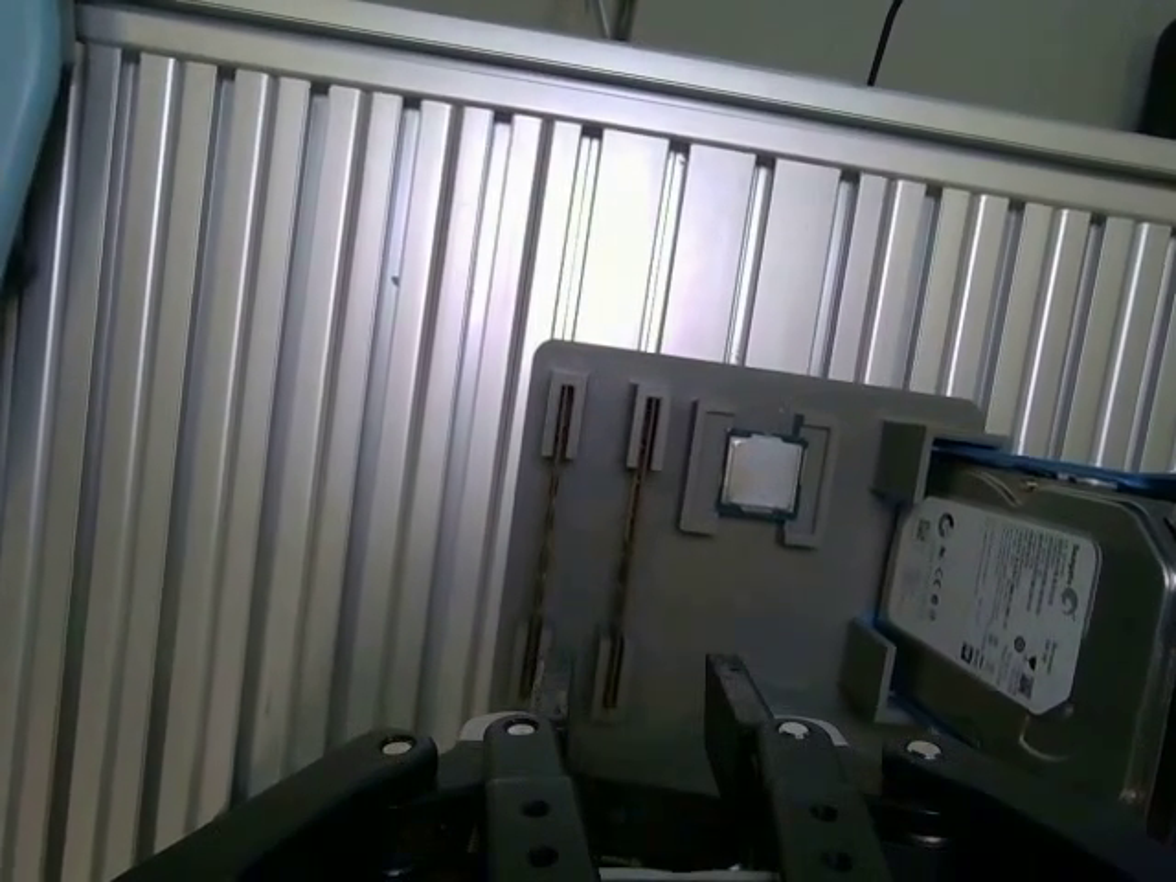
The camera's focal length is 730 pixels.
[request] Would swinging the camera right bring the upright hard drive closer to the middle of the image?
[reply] yes
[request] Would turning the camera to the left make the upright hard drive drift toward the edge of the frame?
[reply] yes
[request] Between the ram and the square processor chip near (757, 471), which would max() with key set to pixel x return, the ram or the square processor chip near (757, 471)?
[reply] the square processor chip
